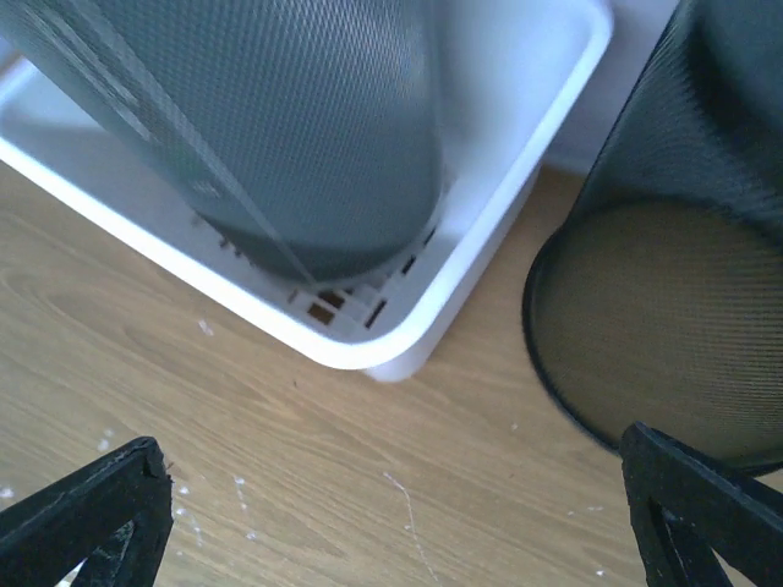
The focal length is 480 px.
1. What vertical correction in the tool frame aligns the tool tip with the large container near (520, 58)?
You'd move 7.4cm up.
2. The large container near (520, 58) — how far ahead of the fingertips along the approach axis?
About 29.0cm.
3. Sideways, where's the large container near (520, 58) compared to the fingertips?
About 8.6cm right.
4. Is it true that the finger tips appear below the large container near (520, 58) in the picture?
Yes.
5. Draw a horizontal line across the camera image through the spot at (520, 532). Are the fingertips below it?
No.
